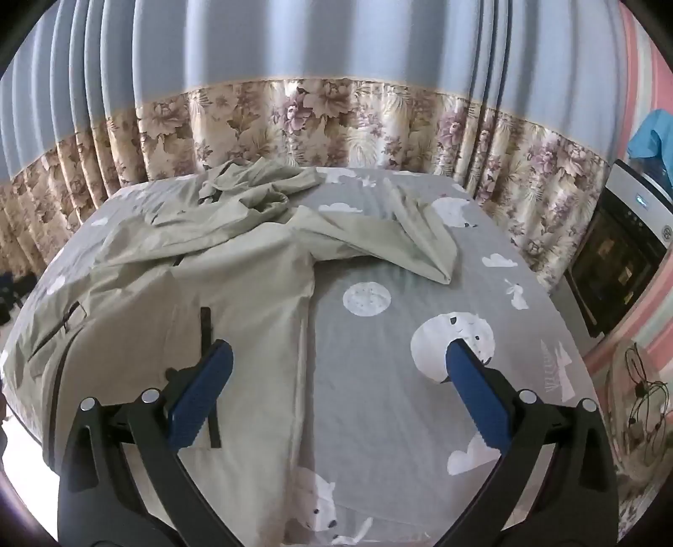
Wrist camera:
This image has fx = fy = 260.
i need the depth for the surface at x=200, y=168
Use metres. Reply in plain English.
Looks like 0.597 m.
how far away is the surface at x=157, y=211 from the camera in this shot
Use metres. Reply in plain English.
Roughly 0.387 m.
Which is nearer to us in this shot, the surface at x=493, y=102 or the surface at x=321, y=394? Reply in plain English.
That's the surface at x=321, y=394.
